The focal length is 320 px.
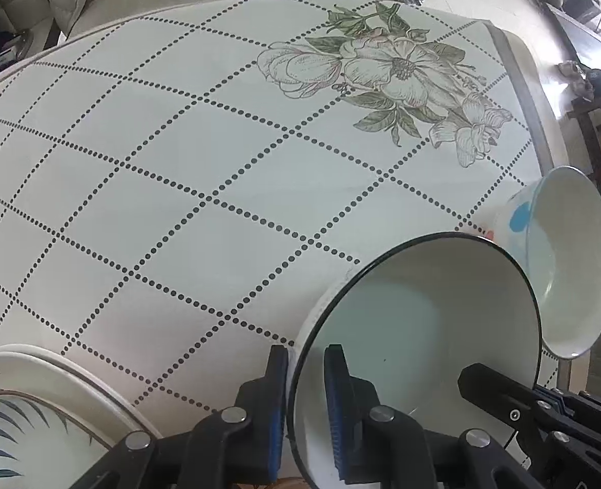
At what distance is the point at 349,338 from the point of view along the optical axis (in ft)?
0.482

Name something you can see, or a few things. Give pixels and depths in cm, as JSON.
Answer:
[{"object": "round table", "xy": [198, 153], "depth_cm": 17.2}]

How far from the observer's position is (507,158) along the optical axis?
199 millimetres

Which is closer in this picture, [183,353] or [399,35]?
[183,353]

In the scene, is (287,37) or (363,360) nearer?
(363,360)

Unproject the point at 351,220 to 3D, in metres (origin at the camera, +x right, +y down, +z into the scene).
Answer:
(0.029, -0.014, 0.179)

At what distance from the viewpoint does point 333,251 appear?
0.579 ft

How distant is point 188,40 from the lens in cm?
17.7

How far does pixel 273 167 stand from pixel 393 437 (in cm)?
15.1

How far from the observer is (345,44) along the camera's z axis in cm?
19.0

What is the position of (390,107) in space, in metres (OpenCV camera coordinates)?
(0.059, -0.092, 0.189)

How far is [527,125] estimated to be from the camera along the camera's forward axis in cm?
20.6

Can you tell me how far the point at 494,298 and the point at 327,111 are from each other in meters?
0.142

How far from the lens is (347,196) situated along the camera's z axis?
0.180 metres

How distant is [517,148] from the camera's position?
0.661 ft

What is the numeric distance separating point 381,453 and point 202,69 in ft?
0.718

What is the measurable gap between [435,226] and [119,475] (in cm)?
19.7

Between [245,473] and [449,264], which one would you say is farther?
[449,264]
